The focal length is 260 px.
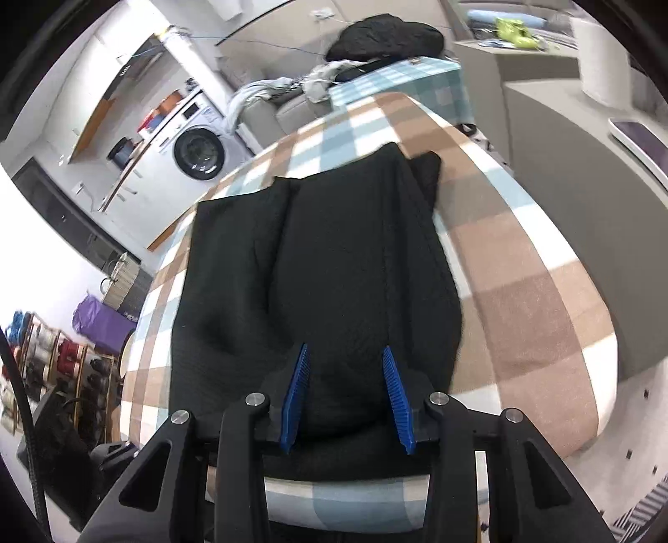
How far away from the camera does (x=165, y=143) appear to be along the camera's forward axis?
1.452 meters

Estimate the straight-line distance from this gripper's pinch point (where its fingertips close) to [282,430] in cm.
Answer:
6.8

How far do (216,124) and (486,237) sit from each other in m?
2.044

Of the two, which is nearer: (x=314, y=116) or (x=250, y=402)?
(x=250, y=402)

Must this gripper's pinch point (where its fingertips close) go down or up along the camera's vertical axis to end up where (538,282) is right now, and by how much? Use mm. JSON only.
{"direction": "up", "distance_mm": 41}

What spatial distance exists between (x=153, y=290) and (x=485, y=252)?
569 mm

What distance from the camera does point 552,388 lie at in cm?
10.4

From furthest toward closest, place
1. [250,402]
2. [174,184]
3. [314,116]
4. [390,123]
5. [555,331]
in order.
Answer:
[174,184] > [314,116] > [390,123] > [555,331] > [250,402]

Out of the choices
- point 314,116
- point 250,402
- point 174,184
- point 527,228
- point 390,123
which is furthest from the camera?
point 174,184

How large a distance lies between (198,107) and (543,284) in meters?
2.161

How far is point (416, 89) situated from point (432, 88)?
0.066m

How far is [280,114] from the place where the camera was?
1.335m

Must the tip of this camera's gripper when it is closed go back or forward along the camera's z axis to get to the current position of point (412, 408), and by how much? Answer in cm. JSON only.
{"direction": "back", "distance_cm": 5.7}

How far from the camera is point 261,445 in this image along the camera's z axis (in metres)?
0.060

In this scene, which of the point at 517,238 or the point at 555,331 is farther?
the point at 517,238

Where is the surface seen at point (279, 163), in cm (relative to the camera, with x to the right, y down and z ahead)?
(-13.1, -24.6, 44.8)

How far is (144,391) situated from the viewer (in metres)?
0.284

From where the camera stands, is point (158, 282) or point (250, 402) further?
point (158, 282)

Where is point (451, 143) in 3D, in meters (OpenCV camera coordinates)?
(0.128, -0.175, 0.254)

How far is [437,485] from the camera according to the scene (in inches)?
1.70

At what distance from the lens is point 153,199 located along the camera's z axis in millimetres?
1891

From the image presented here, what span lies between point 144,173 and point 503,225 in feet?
8.771

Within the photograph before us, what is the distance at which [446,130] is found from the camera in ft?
0.901

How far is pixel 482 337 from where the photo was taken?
0.142 metres

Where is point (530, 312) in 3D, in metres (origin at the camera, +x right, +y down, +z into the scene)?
(0.119, 0.015, 0.133)

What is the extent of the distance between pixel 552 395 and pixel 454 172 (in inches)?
8.70

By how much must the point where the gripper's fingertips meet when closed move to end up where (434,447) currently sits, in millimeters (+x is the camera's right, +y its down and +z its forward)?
(25, 9, -69)
